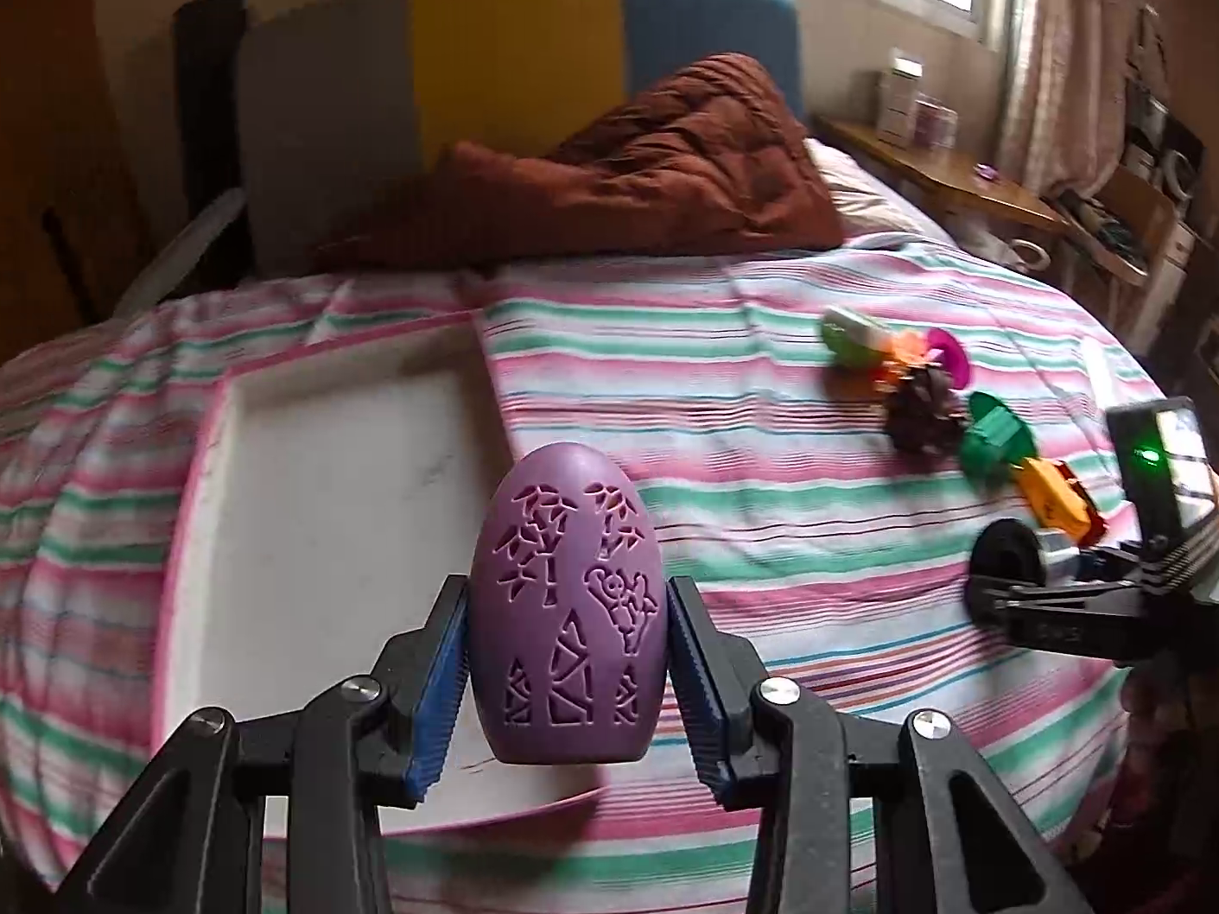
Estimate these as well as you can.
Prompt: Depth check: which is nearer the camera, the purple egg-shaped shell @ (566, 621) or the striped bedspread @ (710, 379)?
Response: The purple egg-shaped shell

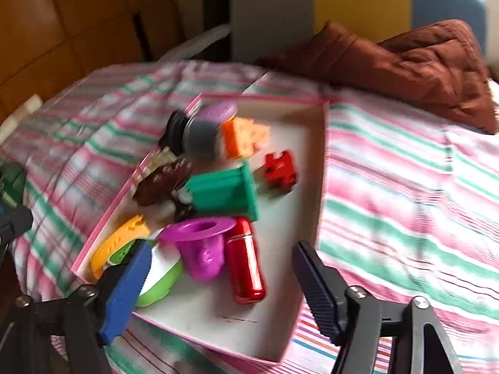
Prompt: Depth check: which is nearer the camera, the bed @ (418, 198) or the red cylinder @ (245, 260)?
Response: The red cylinder

